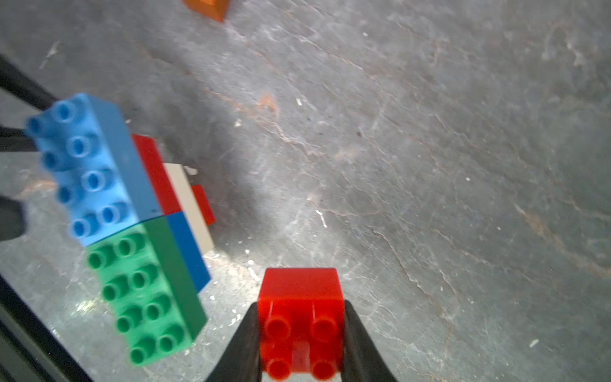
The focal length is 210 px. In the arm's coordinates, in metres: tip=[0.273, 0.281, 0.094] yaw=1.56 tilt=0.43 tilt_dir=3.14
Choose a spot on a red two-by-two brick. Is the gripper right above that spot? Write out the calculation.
Red two-by-two brick: pixel (300, 303)
Spot straight below the gripper: (300, 312)
Offset right in the picture ≈ 0.000 m
Offset up in the picture ≈ 0.013 m
Picture right, in the arm's axes = (cos(yaw), sin(yaw)) = (cos(1.56), sin(1.56)) = (0.011, 1.000)
Picture up, in the arm's axes = (-sin(yaw), cos(yaw)) = (-1.000, 0.011)
Move = offset right × picture right + offset up × picture up = 0.000 × (0.011, 1.000) + 0.013 × (-1.000, 0.011) = (-0.013, 0.000) m
Goal = tip + move = (0.273, 0.281) + (-0.013, 0.000) = (0.260, 0.281) m
Distance to move = √((-0.013)² + 0.000²) = 0.013 m
Lined up (within 0.02 m)? 0.013 < 0.02, so yes
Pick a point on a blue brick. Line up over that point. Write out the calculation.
Blue brick: pixel (79, 133)
Spot straight below the gripper: (300, 312)
Offset right in the picture ≈ -0.107 m
Offset up in the picture ≈ 0.075 m
Picture right, in the arm's axes = (cos(yaw), sin(yaw)) = (cos(1.56), sin(1.56)) = (0.011, 1.000)
Picture up, in the arm's axes = (-sin(yaw), cos(yaw)) = (-1.000, 0.011)
Move = offset right × picture right + offset up × picture up = -0.107 × (0.011, 1.000) + 0.075 × (-1.000, 0.011) = (-0.076, -0.106) m
Goal = tip + move = (0.273, 0.281) + (-0.076, -0.106) = (0.197, 0.175) m
Distance to move = √((-0.076)² + (-0.106)²) = 0.130 m
Already lined up (within 0.02 m)? 0.130 ≥ 0.02, so no
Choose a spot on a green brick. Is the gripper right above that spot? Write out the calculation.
Green brick: pixel (136, 261)
Spot straight below the gripper: (300, 312)
Offset right in the picture ≈ -0.081 m
Offset up in the picture ≈ 0.017 m
Picture right, in the arm's axes = (cos(yaw), sin(yaw)) = (cos(1.56), sin(1.56)) = (0.011, 1.000)
Picture up, in the arm's axes = (-sin(yaw), cos(yaw)) = (-1.000, 0.011)
Move = offset right × picture right + offset up × picture up = -0.081 × (0.011, 1.000) + 0.017 × (-1.000, 0.011) = (-0.018, -0.081) m
Goal = tip + move = (0.273, 0.281) + (-0.018, -0.081) = (0.255, 0.200) m
Distance to move = √((-0.018)² + (-0.081)²) = 0.083 m
Lined up (within 0.02 m)? 0.083 ≥ 0.02, so no
